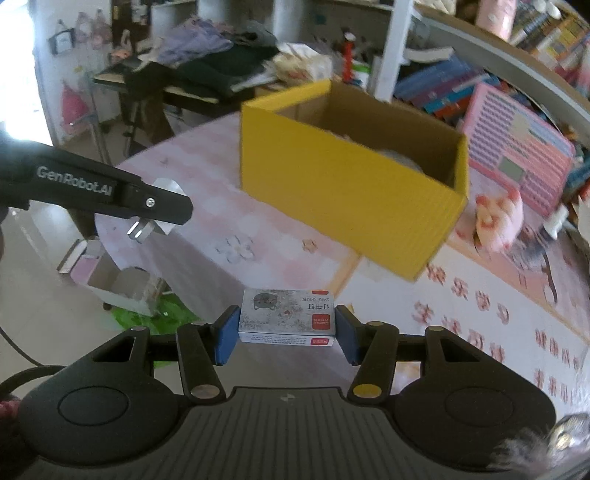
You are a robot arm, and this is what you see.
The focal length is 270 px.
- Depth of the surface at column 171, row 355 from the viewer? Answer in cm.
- 8.4 cm
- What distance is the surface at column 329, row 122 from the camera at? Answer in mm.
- 436 mm
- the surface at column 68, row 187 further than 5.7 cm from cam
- yes
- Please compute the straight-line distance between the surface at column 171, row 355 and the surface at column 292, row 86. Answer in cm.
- 63.1 cm
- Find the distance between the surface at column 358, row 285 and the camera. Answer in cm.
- 27.1 cm
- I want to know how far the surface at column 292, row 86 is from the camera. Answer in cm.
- 56.3 cm
